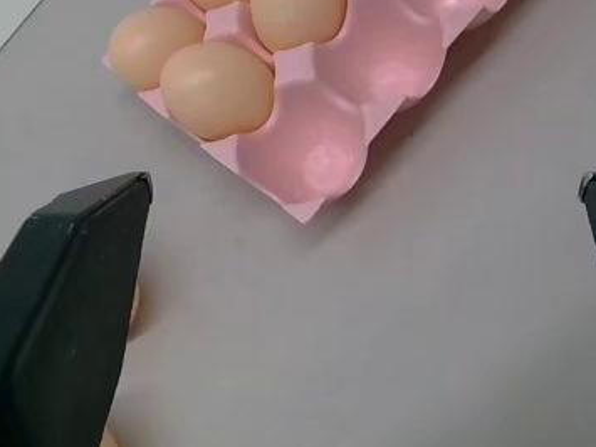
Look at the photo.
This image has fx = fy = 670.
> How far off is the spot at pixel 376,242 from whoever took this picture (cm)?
About 24.0 centimeters from the camera.
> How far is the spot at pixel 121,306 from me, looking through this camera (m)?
0.090 meters.
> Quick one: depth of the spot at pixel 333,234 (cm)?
24.8 centimeters, roughly.
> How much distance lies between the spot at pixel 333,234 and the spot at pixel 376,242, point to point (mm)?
I'd say 18 millimeters.
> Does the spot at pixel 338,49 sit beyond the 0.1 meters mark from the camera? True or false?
True.
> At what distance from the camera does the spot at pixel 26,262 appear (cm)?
Around 7.0 centimeters.
